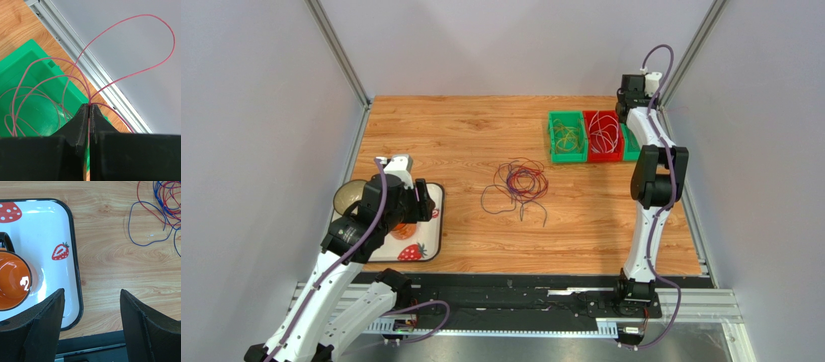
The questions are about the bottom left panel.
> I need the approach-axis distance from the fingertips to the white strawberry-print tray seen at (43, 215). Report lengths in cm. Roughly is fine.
22
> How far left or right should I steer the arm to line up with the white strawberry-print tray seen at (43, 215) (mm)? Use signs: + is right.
-102
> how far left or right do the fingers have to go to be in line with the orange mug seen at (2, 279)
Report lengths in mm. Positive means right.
-174
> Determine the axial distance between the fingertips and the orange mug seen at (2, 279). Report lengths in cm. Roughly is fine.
10
